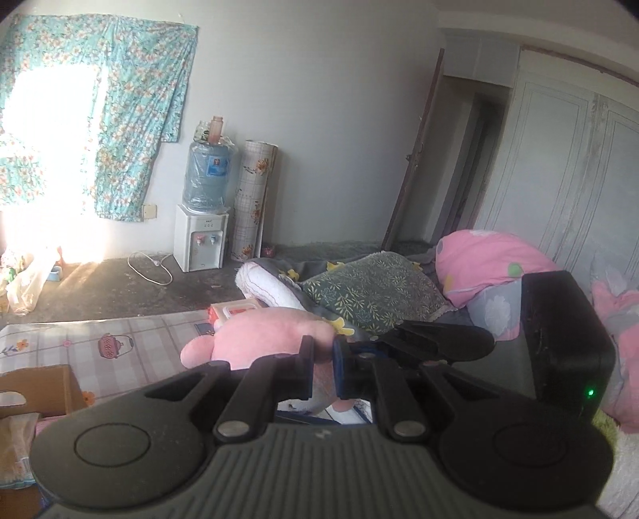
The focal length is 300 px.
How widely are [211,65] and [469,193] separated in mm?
3058

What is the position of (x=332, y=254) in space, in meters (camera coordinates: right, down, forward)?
(0.076, -0.162, 2.354)

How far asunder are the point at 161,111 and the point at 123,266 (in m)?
0.929

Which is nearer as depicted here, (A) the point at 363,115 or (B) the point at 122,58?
(B) the point at 122,58

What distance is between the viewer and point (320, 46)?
160.6cm

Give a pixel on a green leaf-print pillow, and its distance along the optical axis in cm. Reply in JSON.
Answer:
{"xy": [376, 292], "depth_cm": 62.5}

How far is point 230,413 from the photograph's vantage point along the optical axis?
0.219 ft

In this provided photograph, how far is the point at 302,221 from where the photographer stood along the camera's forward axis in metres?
2.203

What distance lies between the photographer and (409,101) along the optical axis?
2.197 m

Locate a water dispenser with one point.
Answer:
[203,234]

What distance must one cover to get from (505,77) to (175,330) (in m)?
2.889

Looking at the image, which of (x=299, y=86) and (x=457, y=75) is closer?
(x=299, y=86)

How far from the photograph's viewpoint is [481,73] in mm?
1966

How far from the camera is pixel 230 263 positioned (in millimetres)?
1880

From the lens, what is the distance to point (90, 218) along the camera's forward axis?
1328mm

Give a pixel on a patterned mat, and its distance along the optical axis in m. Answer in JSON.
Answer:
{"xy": [79, 350], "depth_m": 0.412}

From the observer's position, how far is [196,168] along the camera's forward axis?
1.444 meters

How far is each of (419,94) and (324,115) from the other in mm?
1045

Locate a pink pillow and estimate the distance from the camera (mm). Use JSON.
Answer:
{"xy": [486, 259], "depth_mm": 791}

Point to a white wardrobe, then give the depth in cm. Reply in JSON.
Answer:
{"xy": [566, 167], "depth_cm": 162.6}

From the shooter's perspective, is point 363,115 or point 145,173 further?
point 363,115

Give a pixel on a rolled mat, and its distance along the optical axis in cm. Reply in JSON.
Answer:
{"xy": [253, 199], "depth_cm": 179.0}

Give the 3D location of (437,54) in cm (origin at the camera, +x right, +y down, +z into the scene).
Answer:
(108.9, -208.0, 210.0)
